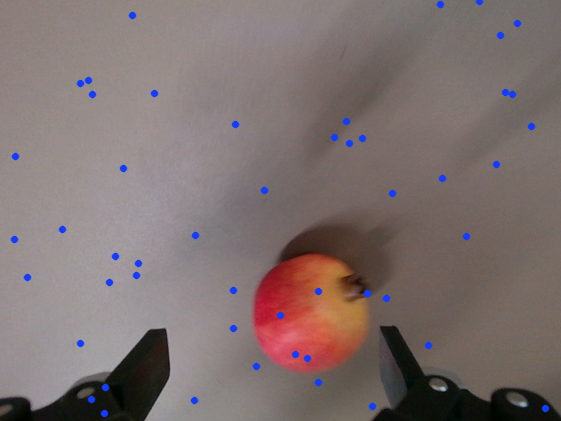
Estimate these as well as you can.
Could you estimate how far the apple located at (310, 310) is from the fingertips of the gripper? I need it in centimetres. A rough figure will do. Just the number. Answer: 6
